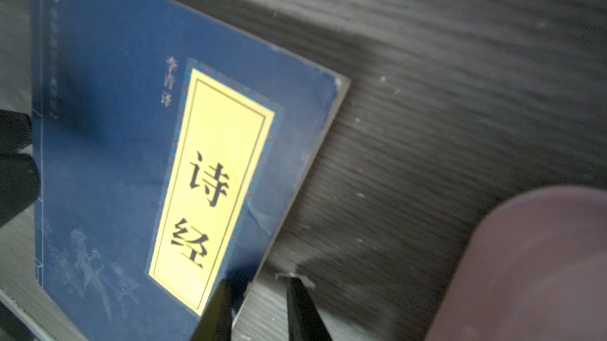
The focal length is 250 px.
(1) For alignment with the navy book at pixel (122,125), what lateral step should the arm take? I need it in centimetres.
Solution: 5.7 cm to the left
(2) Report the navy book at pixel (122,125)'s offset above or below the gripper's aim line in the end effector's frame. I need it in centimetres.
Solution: 5.2 cm up
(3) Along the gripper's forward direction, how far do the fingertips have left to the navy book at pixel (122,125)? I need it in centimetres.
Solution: 2.7 cm
